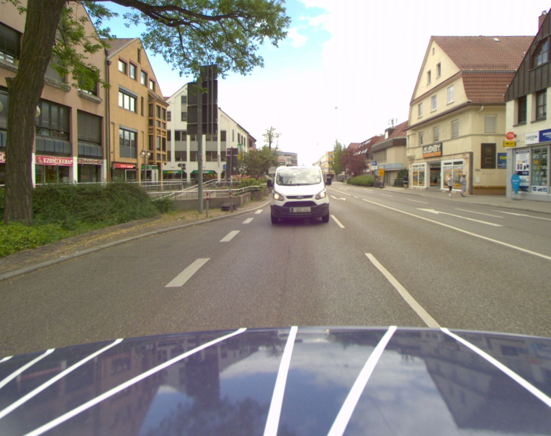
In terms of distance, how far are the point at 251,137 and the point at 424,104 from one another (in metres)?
40.2

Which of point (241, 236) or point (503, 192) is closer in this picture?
point (241, 236)

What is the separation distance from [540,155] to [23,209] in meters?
23.2

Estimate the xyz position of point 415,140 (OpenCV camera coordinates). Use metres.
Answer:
(16.09, -8.83, 31.36)

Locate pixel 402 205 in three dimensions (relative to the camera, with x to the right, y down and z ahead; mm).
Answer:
(7127, -754, 15830)

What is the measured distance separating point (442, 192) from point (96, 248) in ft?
88.9

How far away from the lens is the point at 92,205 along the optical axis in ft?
34.3

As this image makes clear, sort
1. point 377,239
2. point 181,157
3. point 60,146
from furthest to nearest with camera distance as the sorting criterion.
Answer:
point 181,157
point 60,146
point 377,239

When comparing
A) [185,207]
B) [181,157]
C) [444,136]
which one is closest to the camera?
[185,207]

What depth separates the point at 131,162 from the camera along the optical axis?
1094 inches

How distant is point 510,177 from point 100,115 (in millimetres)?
29760

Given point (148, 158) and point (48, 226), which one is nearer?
point (48, 226)

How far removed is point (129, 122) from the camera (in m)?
26.9

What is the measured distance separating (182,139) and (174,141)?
51.4 inches

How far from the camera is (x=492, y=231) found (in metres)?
7.96

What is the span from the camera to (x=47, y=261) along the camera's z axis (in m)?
6.26

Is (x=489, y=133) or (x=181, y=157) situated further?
(x=181, y=157)

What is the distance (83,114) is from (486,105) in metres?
29.8

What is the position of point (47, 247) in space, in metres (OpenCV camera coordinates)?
(-4.80, 0.57, 6.69)

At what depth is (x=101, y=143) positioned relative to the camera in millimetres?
23583

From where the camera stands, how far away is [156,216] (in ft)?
37.0

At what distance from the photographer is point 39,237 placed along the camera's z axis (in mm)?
7260

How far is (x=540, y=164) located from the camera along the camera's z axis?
51.2 ft
